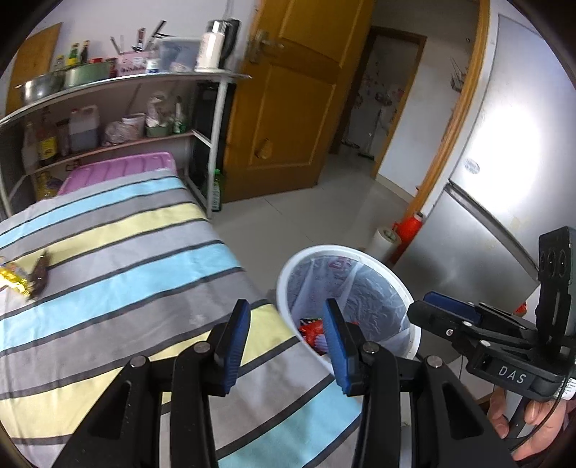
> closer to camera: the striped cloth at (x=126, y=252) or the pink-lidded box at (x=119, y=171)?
striped cloth
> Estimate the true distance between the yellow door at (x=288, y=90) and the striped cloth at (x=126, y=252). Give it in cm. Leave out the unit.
114.7
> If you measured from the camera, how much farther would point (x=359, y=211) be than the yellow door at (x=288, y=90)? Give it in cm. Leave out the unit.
65.1
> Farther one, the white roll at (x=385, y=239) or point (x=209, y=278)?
white roll at (x=385, y=239)
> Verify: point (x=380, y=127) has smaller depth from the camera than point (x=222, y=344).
No
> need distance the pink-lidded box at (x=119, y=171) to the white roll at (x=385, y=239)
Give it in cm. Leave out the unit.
118.1
